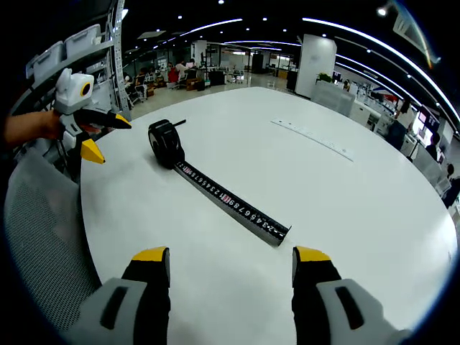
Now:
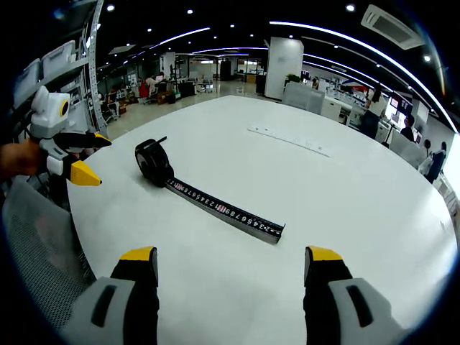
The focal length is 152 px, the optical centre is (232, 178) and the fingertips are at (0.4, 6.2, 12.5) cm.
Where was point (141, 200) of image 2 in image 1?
[149, 180]
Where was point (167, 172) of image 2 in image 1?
[177, 155]
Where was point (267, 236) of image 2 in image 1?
[268, 237]
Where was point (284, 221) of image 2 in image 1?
[291, 224]
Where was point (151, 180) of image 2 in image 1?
[160, 160]
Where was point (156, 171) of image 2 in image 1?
[166, 152]
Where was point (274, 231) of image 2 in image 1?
[277, 232]
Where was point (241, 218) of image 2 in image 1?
[244, 212]
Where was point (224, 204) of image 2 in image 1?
[229, 194]
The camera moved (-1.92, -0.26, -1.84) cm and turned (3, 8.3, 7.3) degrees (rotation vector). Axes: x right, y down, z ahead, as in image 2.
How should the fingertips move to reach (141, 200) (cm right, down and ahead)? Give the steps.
Same point in image 1: (149, 180)
Lens distortion: too large to triangulate
Estimated depth ≈ 25.4 cm
Right of the camera ≈ -17.6 cm
Down from the camera ≈ 4.3 cm
Offset = (right, down, depth) − fingertips = (-17.6, 4.3, 25.4) − (0.4, 6.2, 12.5) = (-18.0, -1.9, 12.9) cm
If I closed now, would that point be between the fingertips? no
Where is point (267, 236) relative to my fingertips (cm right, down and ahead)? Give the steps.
Same point in image 1: (268, 237)
Lens distortion: small
Corrected for the turn = (268, 237) rotated by (-3, -8.3, -7.3) degrees = (254, 241)
Parallax in x = 254 − 267 = -13 px
Pixels from centre = 254 − 232 = 22 px
Depth = (focal length × move right − pixels from centre × move ahead) / parallax = (152 × (-1.92) − 22 × (-1.84)) / (-13) = (-291.84 − (-40.48)) / (-13) = -251.36 / (-13) = 19.3 cm
Right of the camera ≈ 4.7 cm
Down from the camera ≈ 8.1 cm
Offset = (right, down, depth) − fingertips = (4.7, 8.1, 19.3) − (0.4, 6.2, 12.5) = (4.3, 1.9, 6.8) cm
If I closed now, would that point be between the fingertips? no
